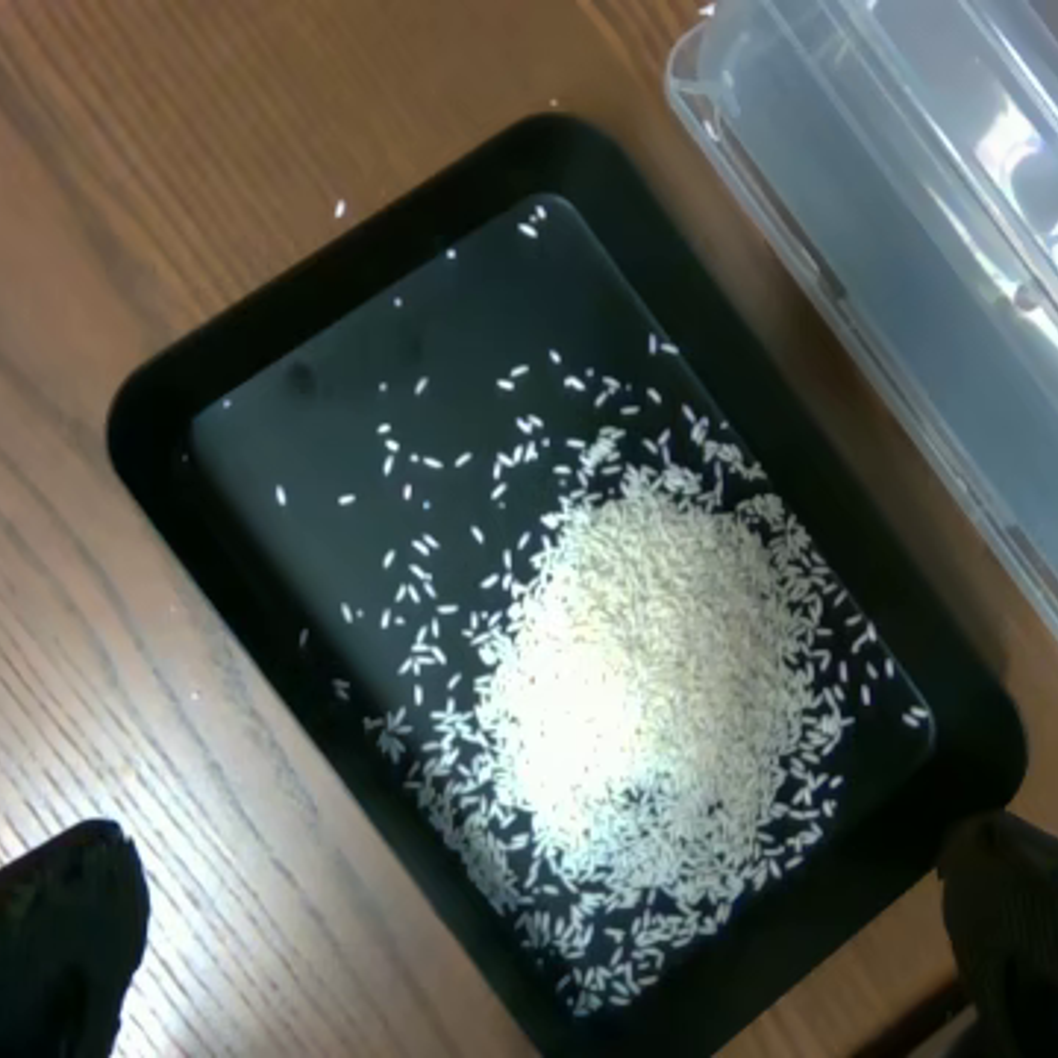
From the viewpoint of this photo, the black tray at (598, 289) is 340 millimetres away.
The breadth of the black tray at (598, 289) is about 195 millimetres.
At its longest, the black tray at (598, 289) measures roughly 294 millimetres.
